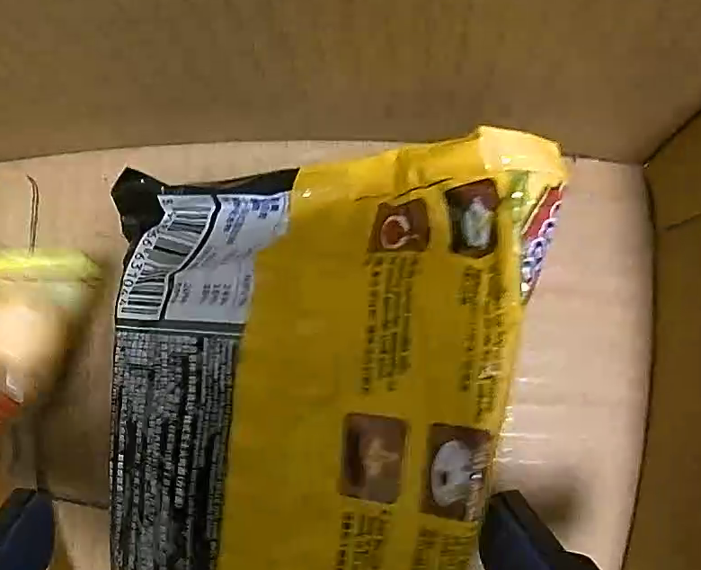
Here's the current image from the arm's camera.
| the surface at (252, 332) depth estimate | 11 cm |
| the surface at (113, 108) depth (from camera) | 13 cm |
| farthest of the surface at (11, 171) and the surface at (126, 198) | the surface at (11, 171) |
